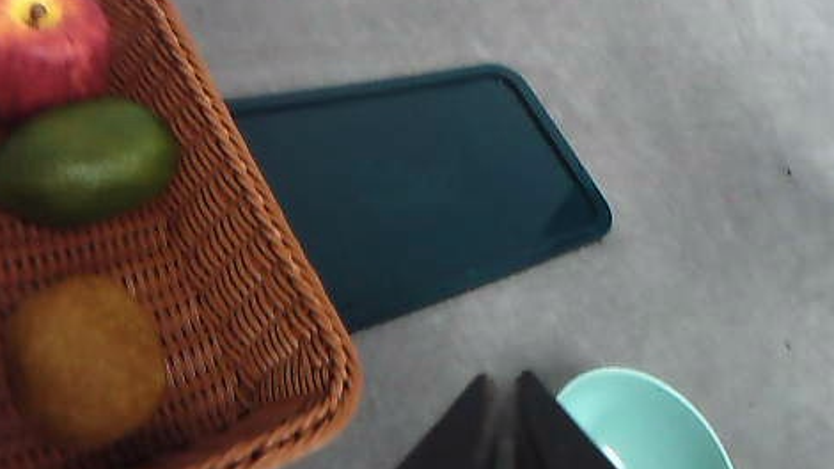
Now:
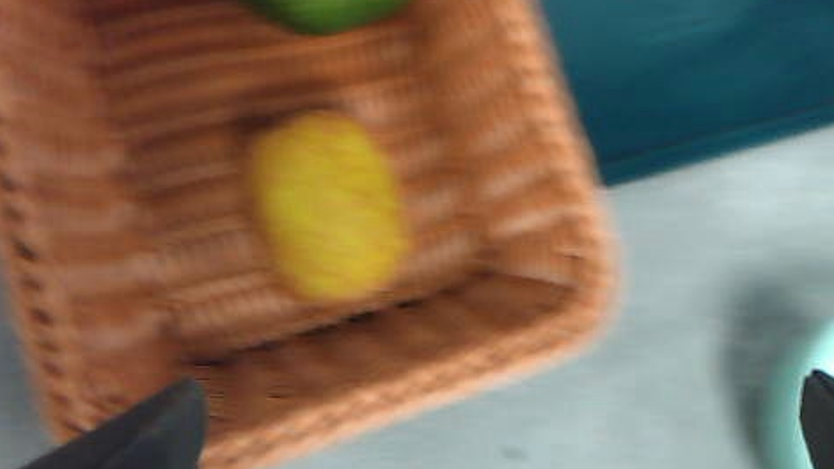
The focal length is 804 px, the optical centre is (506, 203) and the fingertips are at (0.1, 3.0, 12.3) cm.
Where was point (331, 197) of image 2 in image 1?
[91, 336]
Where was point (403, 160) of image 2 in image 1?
[165, 325]
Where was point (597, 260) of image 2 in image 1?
[339, 360]
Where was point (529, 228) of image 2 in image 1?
[283, 355]
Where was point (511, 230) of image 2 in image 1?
[268, 362]
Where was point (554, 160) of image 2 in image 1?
[298, 289]
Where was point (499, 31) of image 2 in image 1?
[242, 201]
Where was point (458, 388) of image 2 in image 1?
out of view
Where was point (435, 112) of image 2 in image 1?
[192, 282]
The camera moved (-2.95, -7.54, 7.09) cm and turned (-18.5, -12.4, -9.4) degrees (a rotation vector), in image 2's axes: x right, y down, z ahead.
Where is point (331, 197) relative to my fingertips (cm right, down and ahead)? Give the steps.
Match in image 1: (91, 336)
Lens distortion: small
Corrected for the turn = (91, 336) rotated by (18.5, 12.4, 9.4) degrees = (295, 23)
Disparity in y = 23 − 197 = -174 px
Pixels from centre = 23 − 203 = -180 px
Depth = (focal length × move down − pixels from centre × move ahead) / disparity = (804 × (-7.54) − (-180) × 7.09) / (-174) = (-6062.16 − (-1276.2)) / (-174) = -4785.96 / (-174) = 27.5 cm
Right of the camera = (x − centre x) × depth / focal length = (331 − 506) × 27.5 / 804 = -6.0 cm
Down from the camera = (y − centre y) × depth / focal length = (197 − 203) × 27.5 / 804 = -0.2 cm
Offset = (right, down, depth) − fingertips = (-6.0, -0.2, 27.5) − (0.1, 3.0, 12.3) = (-6.1, -3.2, 15.2) cm
Between the fingers? no
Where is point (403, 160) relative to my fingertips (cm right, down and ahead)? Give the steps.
Match in image 1: (165, 325)
Lens distortion: small
Corrected for the turn = (165, 325) rotated by (18.5, 12.4, 9.4) degrees = (360, 23)
Disparity in y = 23 − 160 = -137 px
Pixels from centre = 23 − 203 = -180 px
Depth = (focal length × move down − pixels from centre × move ahead) / disparity = (804 × (-7.54) − (-180) × 7.09) / (-137) = (-6062.16 − (-1276.2)) / (-137) = -4785.96 / (-137) = 34.9 cm
Right of the camera = (x − centre x) × depth / focal length = (403 − 506) × 34.9 / 804 = -4.5 cm
Down from the camera = (y − centre y) × depth / focal length = (160 − 203) × 34.9 / 804 = -1.9 cm
Offset = (right, down, depth) − fingertips = (-4.5, -1.9, 34.9) − (0.1, 3.0, 12.3) = (-4.6, -4.9, 22.6) cm
Between the fingers? no
